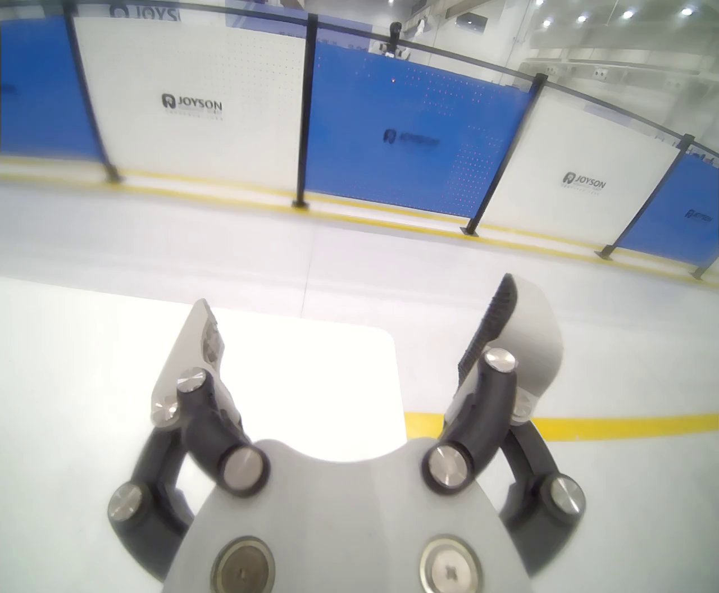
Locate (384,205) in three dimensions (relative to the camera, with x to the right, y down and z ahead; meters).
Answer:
(0.213, -0.619, 2.177)

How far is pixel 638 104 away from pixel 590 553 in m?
2.746

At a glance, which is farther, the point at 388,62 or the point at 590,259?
the point at 590,259

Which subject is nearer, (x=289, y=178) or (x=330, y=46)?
(x=330, y=46)

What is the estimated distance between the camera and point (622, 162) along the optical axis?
6.515 ft

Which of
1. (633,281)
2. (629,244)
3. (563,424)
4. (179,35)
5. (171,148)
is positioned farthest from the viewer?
(629,244)

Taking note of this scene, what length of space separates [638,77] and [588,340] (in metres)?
1.902

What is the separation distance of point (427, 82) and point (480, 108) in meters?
0.405

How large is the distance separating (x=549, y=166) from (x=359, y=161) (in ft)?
4.773

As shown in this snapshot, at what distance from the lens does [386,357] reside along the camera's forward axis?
462 millimetres

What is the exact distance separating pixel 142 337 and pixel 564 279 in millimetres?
2497

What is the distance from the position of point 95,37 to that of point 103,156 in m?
0.746

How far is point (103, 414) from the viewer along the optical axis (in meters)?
0.311

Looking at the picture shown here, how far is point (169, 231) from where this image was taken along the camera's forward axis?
5.189 ft

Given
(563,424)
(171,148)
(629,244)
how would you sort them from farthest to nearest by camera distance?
(629,244) → (171,148) → (563,424)

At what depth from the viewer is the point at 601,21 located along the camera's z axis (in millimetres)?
1576

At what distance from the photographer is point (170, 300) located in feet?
4.109

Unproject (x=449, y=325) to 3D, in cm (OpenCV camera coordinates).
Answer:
(49.6, 23.7, 146.1)

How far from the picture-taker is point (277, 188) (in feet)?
6.790

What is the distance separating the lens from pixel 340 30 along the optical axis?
1.499 metres

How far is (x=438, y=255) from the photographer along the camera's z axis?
1920 millimetres

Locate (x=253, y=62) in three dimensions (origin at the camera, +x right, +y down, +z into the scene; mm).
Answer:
(-631, -1316, 1560)

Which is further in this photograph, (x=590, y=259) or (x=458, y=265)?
(x=590, y=259)
